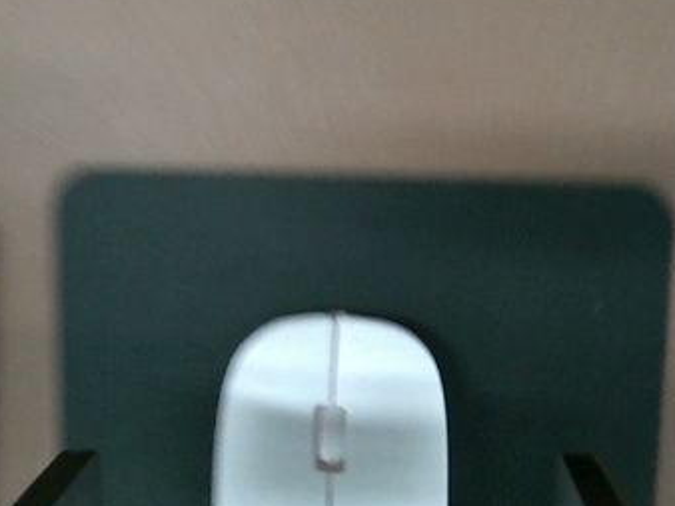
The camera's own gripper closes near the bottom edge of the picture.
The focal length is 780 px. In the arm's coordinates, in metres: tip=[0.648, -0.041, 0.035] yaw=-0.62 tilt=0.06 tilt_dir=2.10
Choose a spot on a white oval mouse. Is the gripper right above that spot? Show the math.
White oval mouse: pixel (328, 477)
Going straight down, the gripper lands at: (340, 455)
Gap right in the image: about -0.002 m
Gap up in the image: about -0.005 m
Image right, in the arm's axes = (cos(yaw), sin(yaw)) = (cos(-0.62), sin(-0.62)) = (0.814, -0.581)
Image up, in the arm's axes = (-sin(yaw), cos(yaw)) = (0.581, 0.814)
Move = gap right * image right + gap up * image up = -0.002 * (0.814, -0.581) + (-0.005) * (0.581, 0.814) = (-0.005, -0.003) m
Target = tip + move = (0.648, -0.041) + (-0.005, -0.003) = (0.643, -0.044) m
Length of the move = sqrt((-0.005)^2 + (-0.003)^2) = 0.006 m
Lined up (within 0.02 m)? 0.006 < 0.02, so yes
